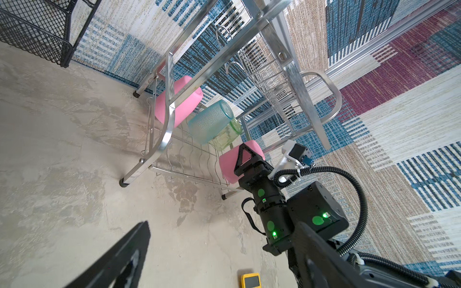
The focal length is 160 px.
Is the pink cup at (186, 107) left or right of the gripper, and by how much? -> The left/right displacement of the pink cup at (186, 107) relative to the tool tip is 7.3 cm to the left.
Find the left/right offset of the frosted teal-blue plastic tumbler relative to the tips of the gripper. -> To line the gripper up with the frosted teal-blue plastic tumbler, it needs to move 2.3 cm to the left.
how far till the fingertips are even with the frosted teal-blue plastic tumbler -> Along the gripper's pointing direction, the frosted teal-blue plastic tumbler lies ahead of the fingertips by 33.2 cm.
In gripper-forward terms, how far away is the pink cup at (186, 107) from the tips? -> Along where the gripper points, the separation between its tips and the pink cup at (186, 107) is 29.2 cm.
